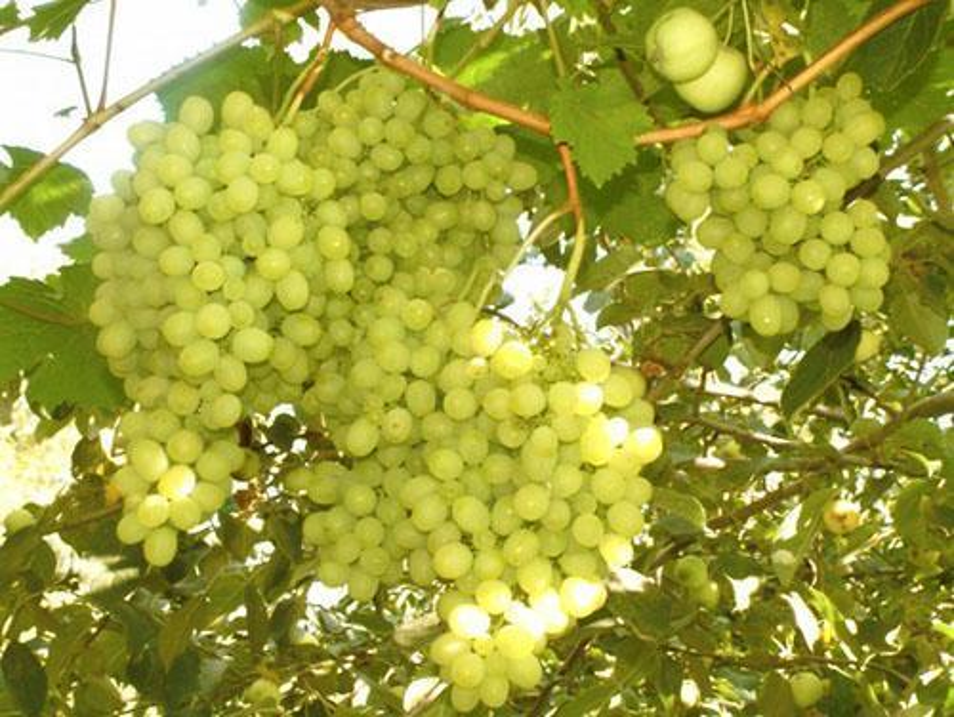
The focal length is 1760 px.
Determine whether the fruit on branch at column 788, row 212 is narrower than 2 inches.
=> No.
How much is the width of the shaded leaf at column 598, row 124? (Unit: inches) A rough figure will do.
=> 2
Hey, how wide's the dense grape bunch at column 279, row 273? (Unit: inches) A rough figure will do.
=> 8
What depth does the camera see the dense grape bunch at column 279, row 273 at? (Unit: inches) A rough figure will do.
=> 36
